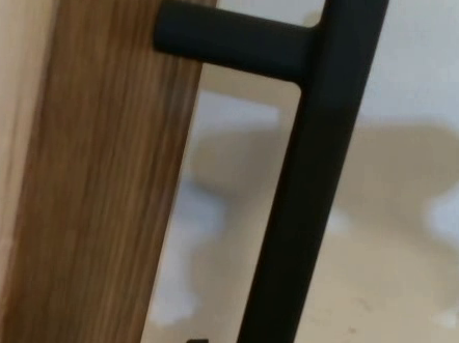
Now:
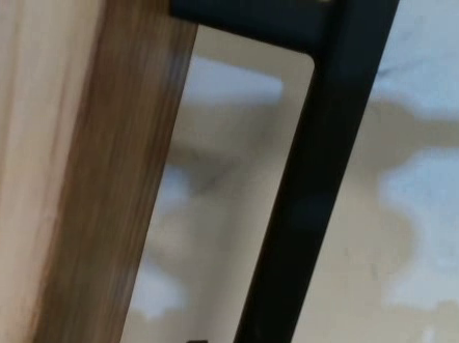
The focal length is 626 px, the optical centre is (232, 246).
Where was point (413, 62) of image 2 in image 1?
out of view
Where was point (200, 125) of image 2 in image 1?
out of view
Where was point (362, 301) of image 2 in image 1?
out of view
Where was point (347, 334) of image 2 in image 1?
out of view
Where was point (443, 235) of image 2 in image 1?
out of view
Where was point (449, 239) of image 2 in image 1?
out of view
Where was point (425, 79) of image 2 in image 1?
out of view
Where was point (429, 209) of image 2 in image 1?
out of view
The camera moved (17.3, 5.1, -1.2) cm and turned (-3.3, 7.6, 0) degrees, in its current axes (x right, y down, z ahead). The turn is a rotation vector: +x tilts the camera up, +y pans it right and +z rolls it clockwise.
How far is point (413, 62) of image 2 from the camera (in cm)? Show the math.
In image 1: out of view, so can't triangulate
Depth ≈ 22.7 cm
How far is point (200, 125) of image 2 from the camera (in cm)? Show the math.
In image 1: out of view, so can't triangulate
Depth ≈ 23.3 cm
